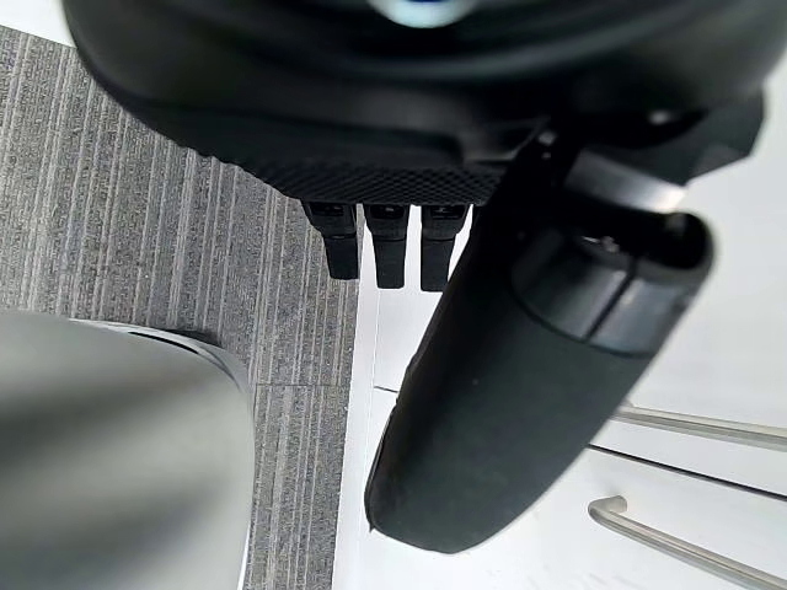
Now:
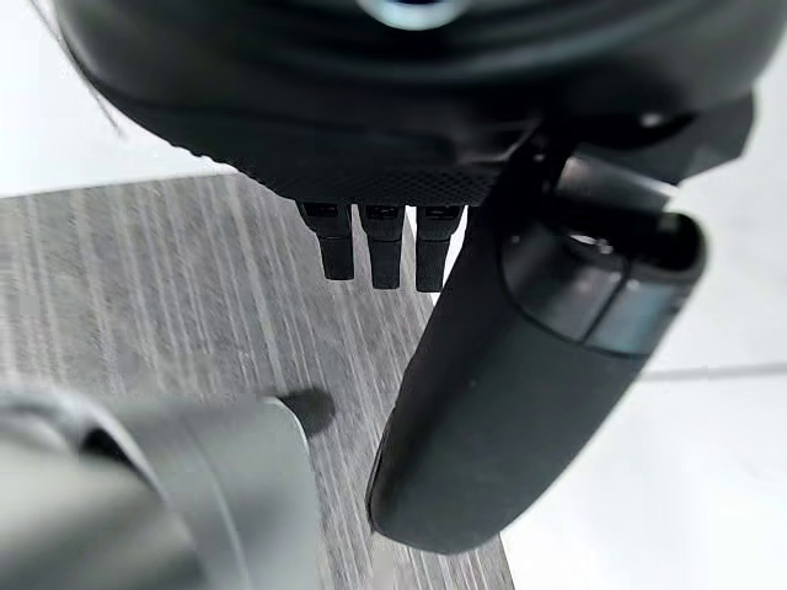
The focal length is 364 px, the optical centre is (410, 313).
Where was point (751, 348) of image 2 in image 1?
hidden
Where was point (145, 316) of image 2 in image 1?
[49, 195]
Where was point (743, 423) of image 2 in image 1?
hidden
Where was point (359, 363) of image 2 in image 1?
[262, 326]
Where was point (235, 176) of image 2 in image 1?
hidden
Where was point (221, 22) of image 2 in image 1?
on the gripper
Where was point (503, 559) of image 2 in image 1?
[328, 548]
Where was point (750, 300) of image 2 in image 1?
hidden
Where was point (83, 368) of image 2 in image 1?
out of view
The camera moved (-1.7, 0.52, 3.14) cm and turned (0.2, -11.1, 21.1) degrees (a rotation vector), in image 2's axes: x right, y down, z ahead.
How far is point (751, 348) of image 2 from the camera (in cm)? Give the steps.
In image 1: hidden, so can't triangulate
Estimated depth ≈ 21.5 cm
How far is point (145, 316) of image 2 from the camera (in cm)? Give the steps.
In image 1: (49, 195)
Lens distortion: small
Without the rotation = (49, 195) rotated by (-0.2, 11.1, -21.1) degrees = (153, 319)
Disparity in x = 153 − 145 = 8 px, too small to triangulate
Estimated depth ≈ 52.1 cm
